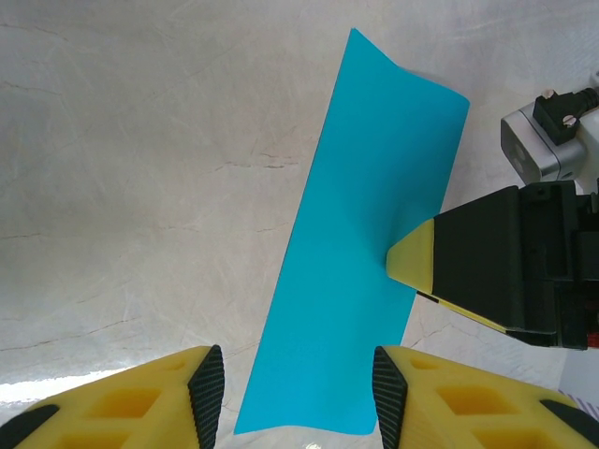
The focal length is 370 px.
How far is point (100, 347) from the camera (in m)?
0.125
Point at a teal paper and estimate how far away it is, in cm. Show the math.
Position in the image: (391, 131)
Endpoints: (305, 425), (409, 72)
Span in pixels = sqrt((409 - 305)**2 + (425 - 72)**2) = 368 px
Actual span ~ 20.1 cm
Depth = focal length * actual span / span in pixels = 370 * 20.1 / 368 = 20.2 cm
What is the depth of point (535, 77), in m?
0.303
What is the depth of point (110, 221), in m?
0.120
